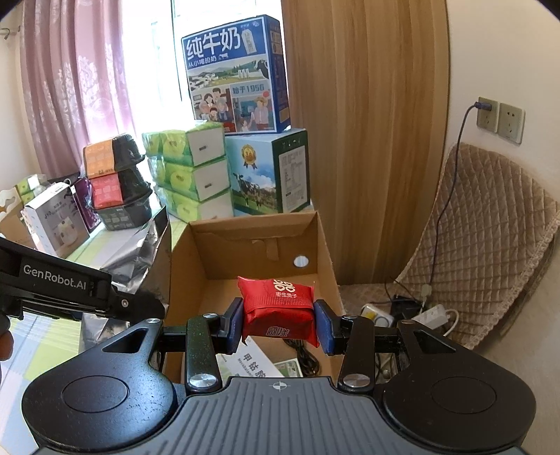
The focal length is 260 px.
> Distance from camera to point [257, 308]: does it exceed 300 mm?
no
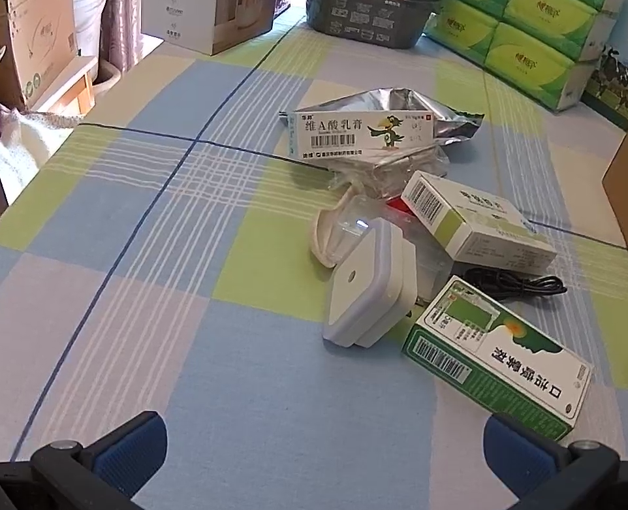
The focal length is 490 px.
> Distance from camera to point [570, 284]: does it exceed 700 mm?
no
